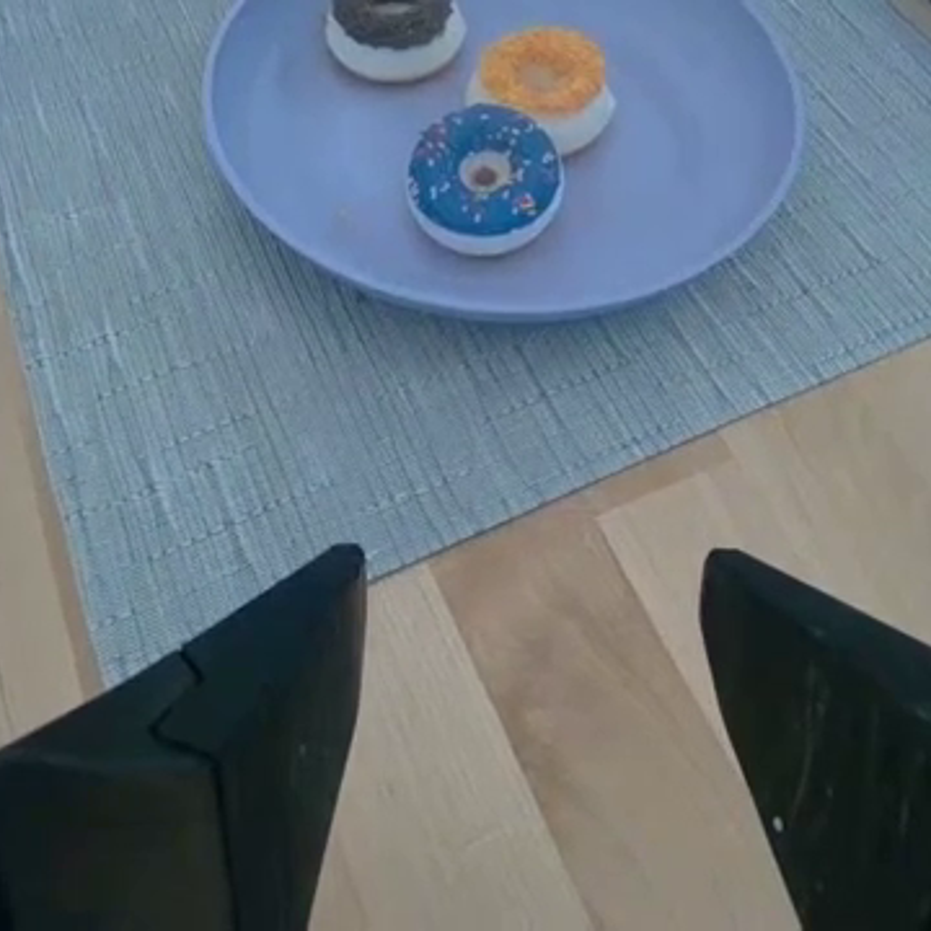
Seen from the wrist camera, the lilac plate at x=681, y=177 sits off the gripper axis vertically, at 47 millimeters up.
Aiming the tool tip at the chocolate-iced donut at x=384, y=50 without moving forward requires 37 millimeters to the left and 89 millimeters up.
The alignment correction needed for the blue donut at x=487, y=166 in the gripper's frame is 2 millimeters to the left and 51 millimeters up.
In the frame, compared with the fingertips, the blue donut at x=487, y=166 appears higher.
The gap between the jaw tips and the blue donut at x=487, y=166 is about 191 millimeters.
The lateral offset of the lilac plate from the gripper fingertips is 66 millimeters to the right.
